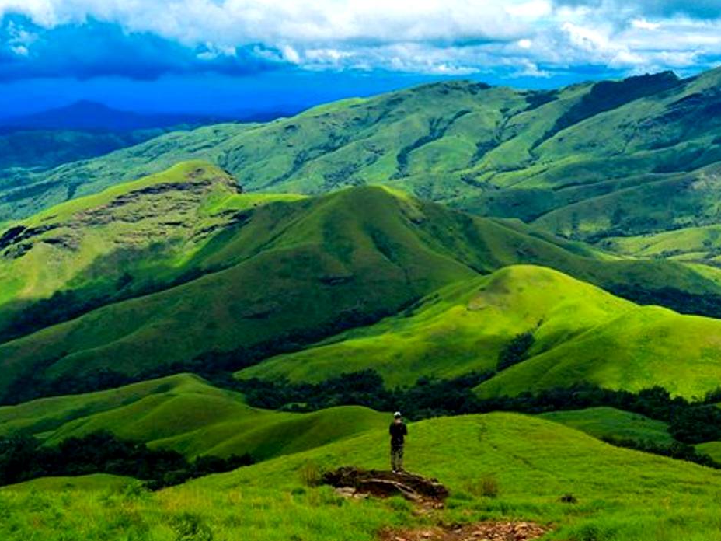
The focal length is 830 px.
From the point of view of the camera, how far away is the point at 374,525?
3787 centimetres

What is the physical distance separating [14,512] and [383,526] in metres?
15.9

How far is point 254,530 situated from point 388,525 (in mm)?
7634

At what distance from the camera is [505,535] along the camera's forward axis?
37.6m

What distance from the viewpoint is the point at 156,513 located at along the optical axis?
118 feet

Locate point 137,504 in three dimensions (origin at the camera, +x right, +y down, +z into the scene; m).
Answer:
(-10.17, 10.67, 38.55)

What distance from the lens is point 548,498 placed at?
5040cm

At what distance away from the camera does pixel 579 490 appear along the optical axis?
6025cm

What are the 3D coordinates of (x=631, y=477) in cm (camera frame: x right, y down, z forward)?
(2270, 1739, 6884)

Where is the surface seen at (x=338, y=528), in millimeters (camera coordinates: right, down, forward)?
(-941, 11128, 35915)

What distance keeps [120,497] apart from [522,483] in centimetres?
3515

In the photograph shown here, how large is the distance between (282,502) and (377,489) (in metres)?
8.42

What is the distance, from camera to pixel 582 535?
33.6m

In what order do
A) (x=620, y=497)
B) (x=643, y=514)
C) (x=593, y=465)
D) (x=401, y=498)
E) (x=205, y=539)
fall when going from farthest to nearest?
1. (x=593, y=465)
2. (x=620, y=497)
3. (x=401, y=498)
4. (x=643, y=514)
5. (x=205, y=539)

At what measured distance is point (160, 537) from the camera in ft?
101

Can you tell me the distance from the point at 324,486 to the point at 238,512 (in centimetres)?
1067

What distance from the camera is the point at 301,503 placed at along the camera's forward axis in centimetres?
4177

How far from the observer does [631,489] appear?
6195 cm

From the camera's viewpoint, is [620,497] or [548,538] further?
[620,497]

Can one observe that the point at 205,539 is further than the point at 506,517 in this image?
No

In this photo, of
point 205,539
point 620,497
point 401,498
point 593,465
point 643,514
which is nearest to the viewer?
point 205,539

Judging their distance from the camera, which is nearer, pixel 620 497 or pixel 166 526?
pixel 166 526

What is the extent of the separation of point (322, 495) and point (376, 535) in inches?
311
